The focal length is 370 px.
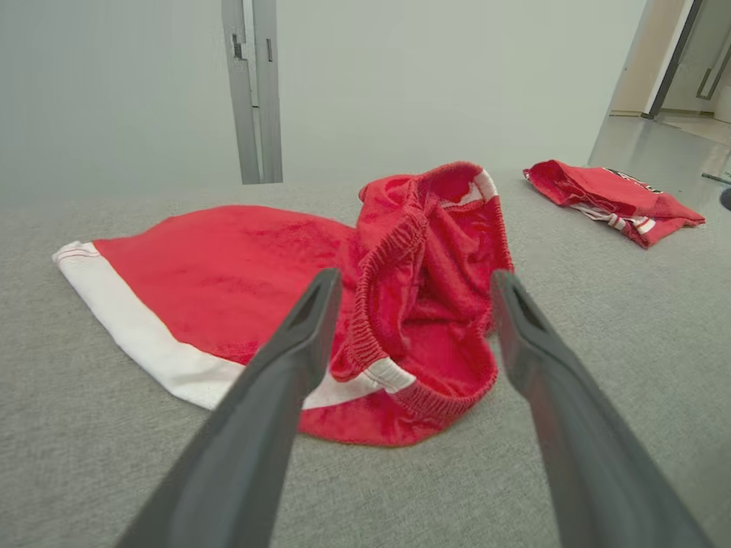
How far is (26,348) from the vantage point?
226 millimetres

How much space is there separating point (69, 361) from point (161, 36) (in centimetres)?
57.8

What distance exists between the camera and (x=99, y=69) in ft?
1.910

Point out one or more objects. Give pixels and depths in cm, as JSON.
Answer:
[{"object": "doorway", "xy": [701, 75], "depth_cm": 337.3}, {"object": "glossy floor", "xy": [648, 141], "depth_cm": 268.5}]

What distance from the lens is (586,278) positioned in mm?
325

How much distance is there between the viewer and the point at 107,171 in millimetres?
665

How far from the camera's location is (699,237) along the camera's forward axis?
438 mm

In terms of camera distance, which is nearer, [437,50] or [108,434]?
[108,434]

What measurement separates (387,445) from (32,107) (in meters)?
0.729

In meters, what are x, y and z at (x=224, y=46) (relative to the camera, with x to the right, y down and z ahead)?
(-0.234, -0.380, 0.620)

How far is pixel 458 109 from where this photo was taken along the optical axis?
0.827 m

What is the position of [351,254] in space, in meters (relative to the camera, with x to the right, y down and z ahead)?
(-0.009, -0.013, 0.252)

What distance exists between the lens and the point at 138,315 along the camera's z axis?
0.792ft

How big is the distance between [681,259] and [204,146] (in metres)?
0.756

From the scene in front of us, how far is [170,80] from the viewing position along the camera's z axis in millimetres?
623

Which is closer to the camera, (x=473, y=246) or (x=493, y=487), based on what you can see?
(x=493, y=487)

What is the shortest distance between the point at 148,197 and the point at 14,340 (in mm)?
214

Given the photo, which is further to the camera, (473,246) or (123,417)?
(473,246)
